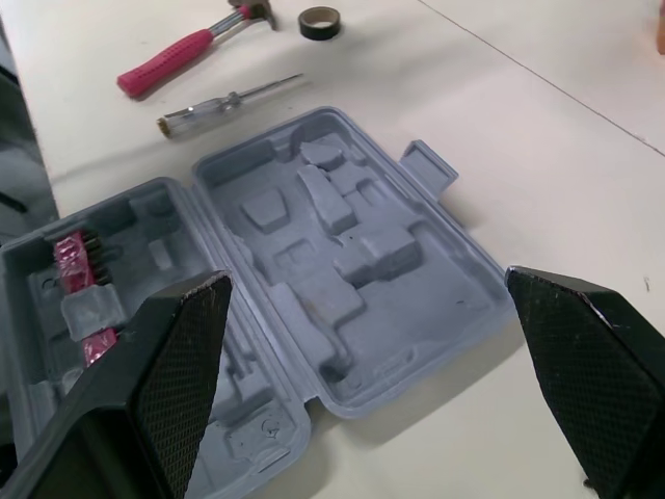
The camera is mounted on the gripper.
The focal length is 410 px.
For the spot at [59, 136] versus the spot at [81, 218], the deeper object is the spot at [59, 136].
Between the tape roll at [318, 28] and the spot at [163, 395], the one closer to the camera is the spot at [163, 395].
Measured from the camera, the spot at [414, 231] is 248 millimetres away.
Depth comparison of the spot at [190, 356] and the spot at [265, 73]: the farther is the spot at [265, 73].
